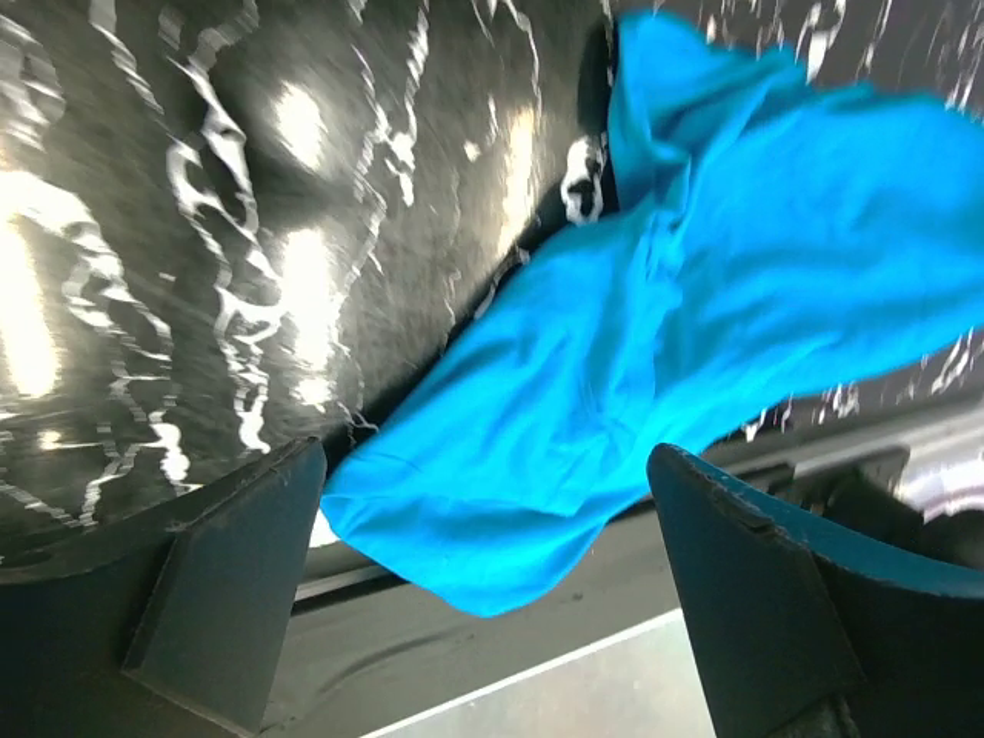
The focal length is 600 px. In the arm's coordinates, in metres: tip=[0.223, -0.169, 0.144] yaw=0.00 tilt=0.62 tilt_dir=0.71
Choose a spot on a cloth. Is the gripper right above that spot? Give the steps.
Cloth: at (791, 249)
Going straight down, the gripper lands at: (337, 287)
Gap right in the picture ≈ 0.234 m
Gap up in the picture ≈ 0.000 m
Picture right, in the arm's axes = (cos(yaw), sin(yaw)) = (cos(0.00), sin(0.00)) = (1.000, 0.000)
Picture up, in the arm's axes = (-sin(yaw), cos(yaw)) = (0.000, 1.000)
Move = gap right × picture right + gap up × picture up = 0.234 × (1.000, 0.000) + 0.000 × (0.000, 1.000) = (0.234, 0.000) m
Target = tip + move = (0.223, -0.169) + (0.234, 0.000) = (0.457, -0.169) m
Distance to move = √(0.234² + 0.000²) = 0.234 m
Lined up (within 0.02 m)? 0.234 ≥ 0.02, so no
